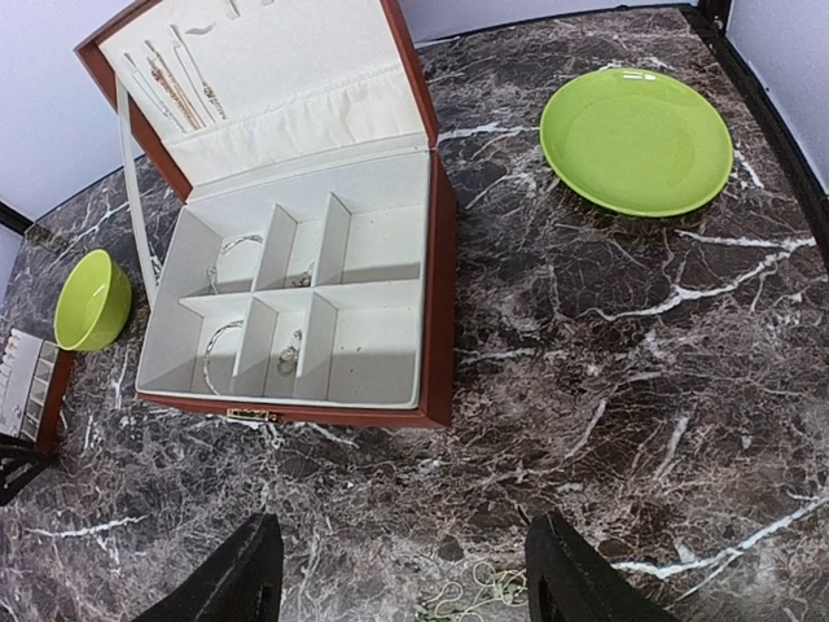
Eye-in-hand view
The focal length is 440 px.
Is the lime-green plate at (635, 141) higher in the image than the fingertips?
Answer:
yes
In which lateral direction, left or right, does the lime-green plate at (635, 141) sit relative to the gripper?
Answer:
right
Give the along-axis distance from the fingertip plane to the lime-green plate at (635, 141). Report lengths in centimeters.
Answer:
25.5 cm
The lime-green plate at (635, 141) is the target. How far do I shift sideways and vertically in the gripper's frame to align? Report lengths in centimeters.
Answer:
right: 17.5 cm; up: 7.9 cm
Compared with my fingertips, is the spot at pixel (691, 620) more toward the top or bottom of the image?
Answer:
bottom
